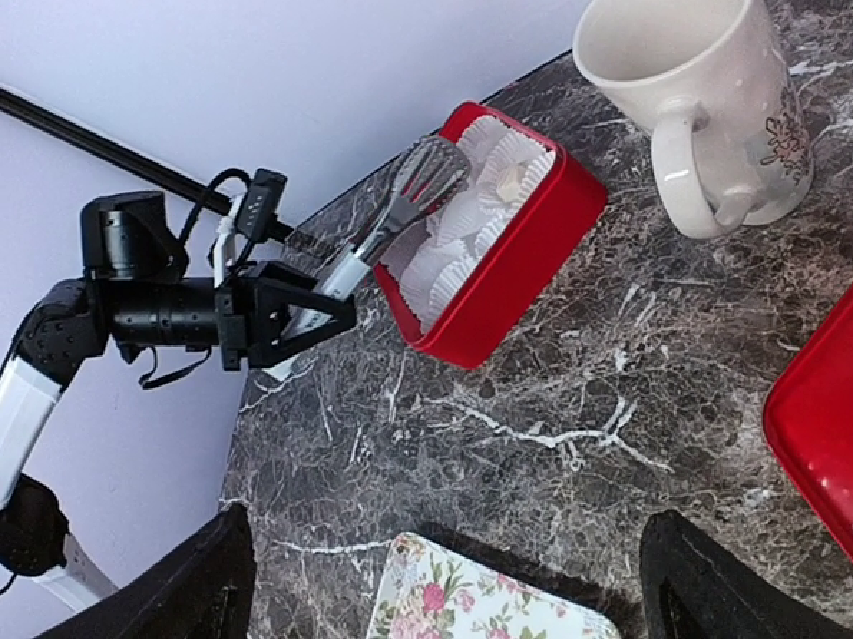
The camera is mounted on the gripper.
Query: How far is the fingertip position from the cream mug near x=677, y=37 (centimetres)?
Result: 25.2
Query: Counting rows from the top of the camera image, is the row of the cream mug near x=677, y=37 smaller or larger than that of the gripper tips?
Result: Smaller
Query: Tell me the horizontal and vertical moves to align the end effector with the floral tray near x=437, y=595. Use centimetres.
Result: left by 0.7 / down by 24.9
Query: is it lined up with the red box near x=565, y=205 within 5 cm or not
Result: No
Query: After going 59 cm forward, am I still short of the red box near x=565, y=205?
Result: No
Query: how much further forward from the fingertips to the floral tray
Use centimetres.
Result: 13.0
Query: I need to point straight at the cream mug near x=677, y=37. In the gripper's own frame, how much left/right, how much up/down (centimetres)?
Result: right by 12.0 / up by 11.7
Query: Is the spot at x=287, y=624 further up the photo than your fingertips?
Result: No
